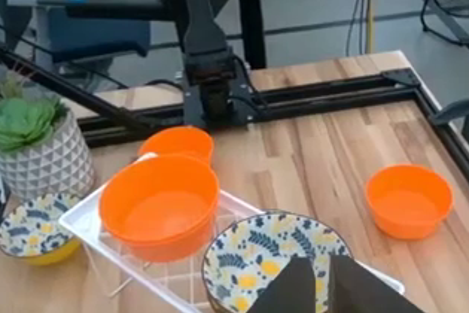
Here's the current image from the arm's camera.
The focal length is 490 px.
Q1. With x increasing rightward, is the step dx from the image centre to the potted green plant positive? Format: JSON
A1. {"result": "no"}

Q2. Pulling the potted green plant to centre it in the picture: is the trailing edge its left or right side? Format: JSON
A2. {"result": "left"}

